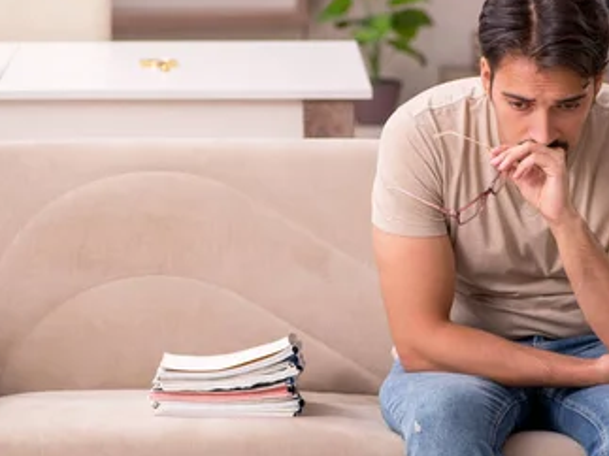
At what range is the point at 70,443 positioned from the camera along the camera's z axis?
4.06 metres

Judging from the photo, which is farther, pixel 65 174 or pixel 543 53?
pixel 65 174

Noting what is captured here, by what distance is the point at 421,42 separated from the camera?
412 inches

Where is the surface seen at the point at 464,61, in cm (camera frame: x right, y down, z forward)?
(59, -61, 1047)

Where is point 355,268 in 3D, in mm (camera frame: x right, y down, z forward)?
(82, 66, 4637)

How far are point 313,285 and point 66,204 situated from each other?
0.42 m

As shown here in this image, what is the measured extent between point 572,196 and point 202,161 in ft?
2.56

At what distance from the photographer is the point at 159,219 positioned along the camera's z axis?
15.3 ft

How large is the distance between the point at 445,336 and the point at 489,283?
0.64 ft

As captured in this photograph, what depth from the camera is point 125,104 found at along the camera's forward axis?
6.21m

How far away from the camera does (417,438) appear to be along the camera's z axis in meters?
3.82

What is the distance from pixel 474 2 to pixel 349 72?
375cm

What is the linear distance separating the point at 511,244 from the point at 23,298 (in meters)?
0.91

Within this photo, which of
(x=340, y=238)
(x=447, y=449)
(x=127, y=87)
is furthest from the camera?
(x=127, y=87)

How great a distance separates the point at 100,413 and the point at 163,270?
0.48m

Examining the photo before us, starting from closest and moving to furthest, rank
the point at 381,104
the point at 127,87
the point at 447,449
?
the point at 447,449
the point at 127,87
the point at 381,104

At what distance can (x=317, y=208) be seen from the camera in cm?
465

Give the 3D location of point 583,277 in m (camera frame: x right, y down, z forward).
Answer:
(0.38, 0.07, 3.91)

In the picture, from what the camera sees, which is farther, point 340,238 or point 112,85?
point 112,85

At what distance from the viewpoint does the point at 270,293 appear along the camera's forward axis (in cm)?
464

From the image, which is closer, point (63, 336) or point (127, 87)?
point (63, 336)

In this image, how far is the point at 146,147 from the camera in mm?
4707

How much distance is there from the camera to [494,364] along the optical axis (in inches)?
157
